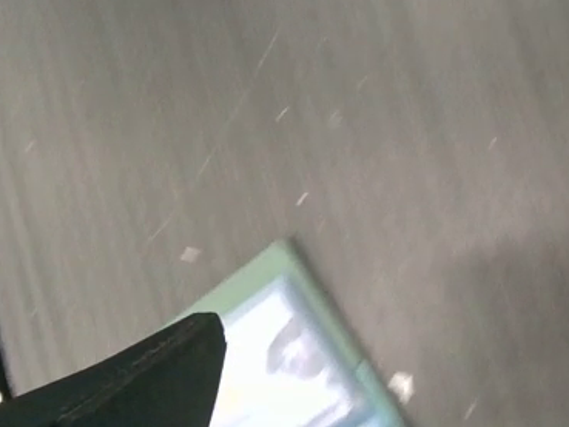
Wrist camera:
Q: Estimate the real-world distance between the point at 67,108 and the point at 175,57. Tell me briefly.
A: roughly 6.1cm
Q: Estimate how far the point at 557,358 lies from the point at 415,259 in the physical scene. Tell me briefly.
A: Somewhere around 6.3cm.
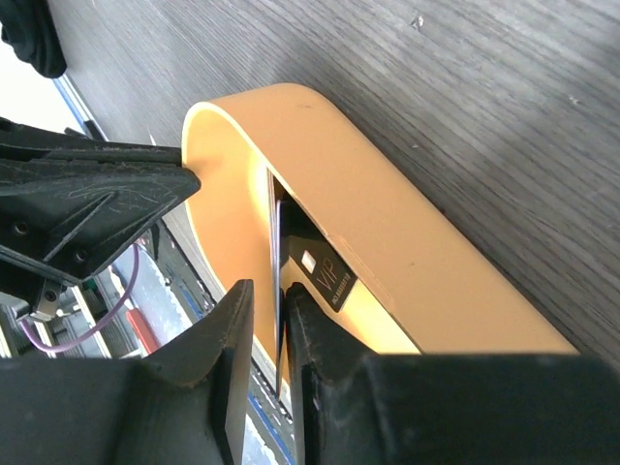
Q: Estimate the real-world distance between the point at 130,28 and the point at 420,329. Tell me briefly.
A: roughly 29.0cm
Q: Estimate how far the point at 381,340 lies from the point at 201,145 in the physical scene. Tell me briefly.
A: Somewhere around 11.3cm.
